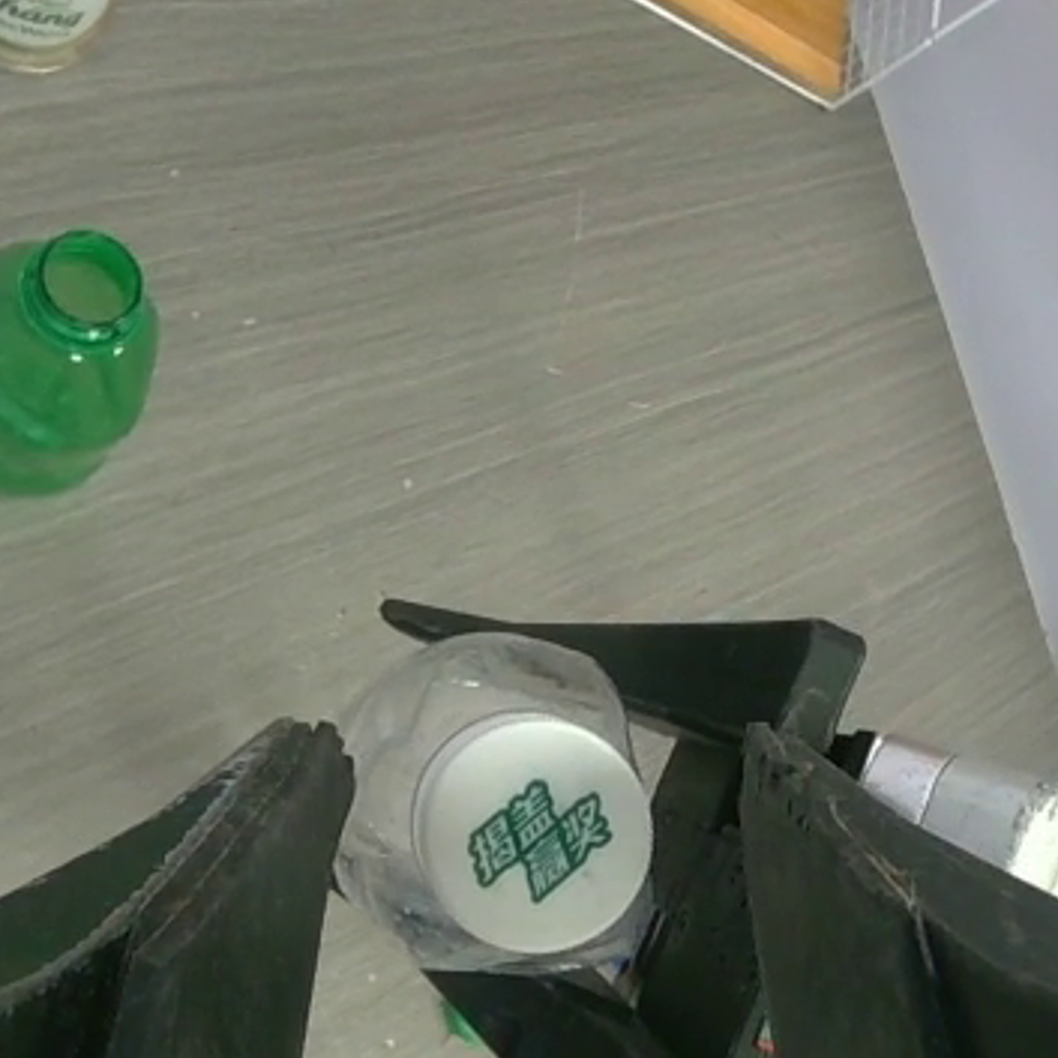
To stretch a string straight from the camera to one object, which needs the longer string, the green bottle near (x=52, y=325) or the white cap near (x=531, y=804)?
1: the white cap
2: the green bottle
2

In a depth image where larger numbers mean farther from the camera, which would have the smaller value, the white cap near (x=531, y=804) or the green bottle near (x=52, y=325)?
1: the white cap
2: the green bottle
1

Which edge should a side-to-side scan start from, right or left, if the green bottle near (x=52, y=325) is meant to come after the white cap near (x=531, y=804)?
1: left
2: right
2

Splitting the picture with one vertical line so the white cap near (x=531, y=804) and the green bottle near (x=52, y=325) land on different sides, which side gets the green bottle near (x=52, y=325): left or right?
1: right
2: left
2

If objects in the photo were listed from top to bottom, which of the green bottle near (x=52, y=325) or the white cap near (x=531, y=804) would come earlier?
1: the white cap
2: the green bottle
2

